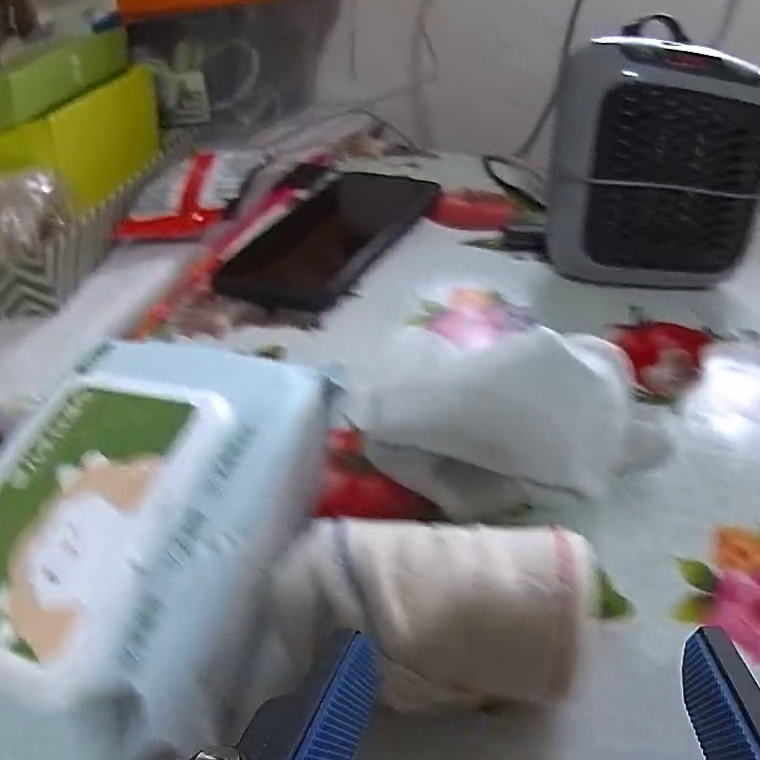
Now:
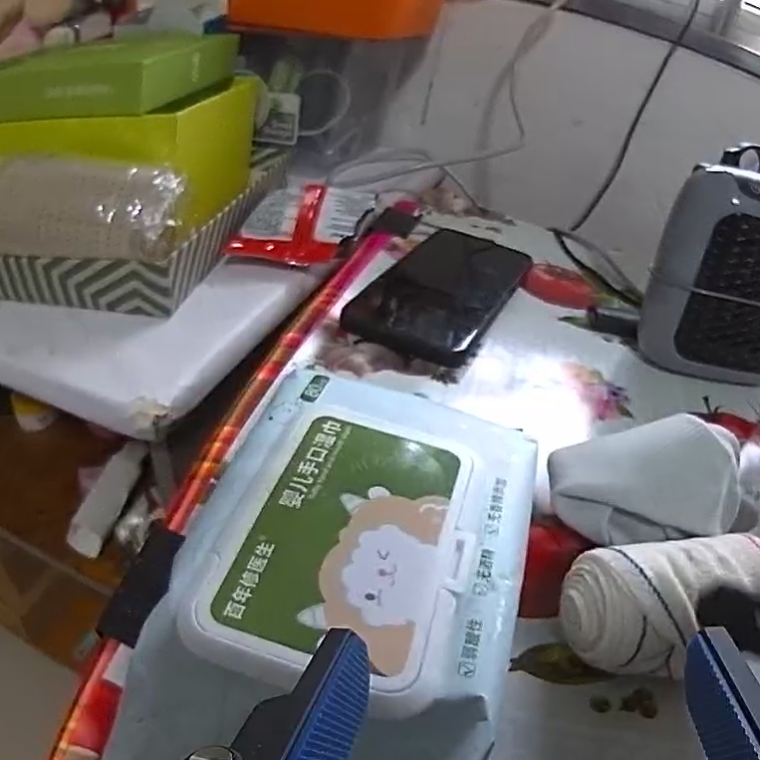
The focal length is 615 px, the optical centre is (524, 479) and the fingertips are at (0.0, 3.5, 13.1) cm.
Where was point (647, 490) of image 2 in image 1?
[475, 428]
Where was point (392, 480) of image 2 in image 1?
[117, 446]
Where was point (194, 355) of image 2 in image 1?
[72, 345]
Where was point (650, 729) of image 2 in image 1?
[519, 736]
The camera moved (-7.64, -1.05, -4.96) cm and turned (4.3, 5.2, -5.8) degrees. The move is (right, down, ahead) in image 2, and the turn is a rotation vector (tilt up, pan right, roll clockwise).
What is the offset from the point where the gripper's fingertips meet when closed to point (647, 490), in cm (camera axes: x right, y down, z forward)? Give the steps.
Same point in image 1: (475, 428)
Lens distortion: small
Corrected for the turn = (475, 428) rotated by (-4.3, -5.2, 5.8) degrees = (422, 466)
Disparity in x = 422 - 647 = -225 px
Pixels from centre = 422 - 524 = -102 px
Depth = (focal length * move right - pixels from centre * move ahead) / disparity = (615 * (-7.64) - (-102) * (-4.96)) / (-225) = (-4698.6 - 505.92) / (-225) = -5204.52 / (-225) = 23.1 cm
Right of the camera = (x - centre x) * depth / focal length = (647 - 524) * 23.1 / 615 = 4.6 cm
Down from the camera = (y - centre y) * depth / focal length = (490 - 479) * 23.1 / 615 = 0.4 cm
Offset = (right, down, depth) - fingertips = (4.6, 0.4, 23.1) - (0.0, 3.5, 13.1) = (4.6, -3.1, 10.0) cm
Between the fingers? no
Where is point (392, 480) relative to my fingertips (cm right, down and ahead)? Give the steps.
Same point in image 1: (117, 446)
Lens distortion: too large to triangulate
Depth: about 17.1 cm
Right of the camera = (x - centre x) * depth / focal length = (392 - 524) * 17.1 / 615 = -3.7 cm
Down from the camera = (y - centre y) * depth / focal length = (480 - 479) * 17.1 / 615 = 0.0 cm
Offset = (right, down, depth) - fingertips = (-3.7, 0.0, 17.1) - (0.0, 3.5, 13.1) = (-3.7, -3.5, 4.0) cm
Between the fingers? no
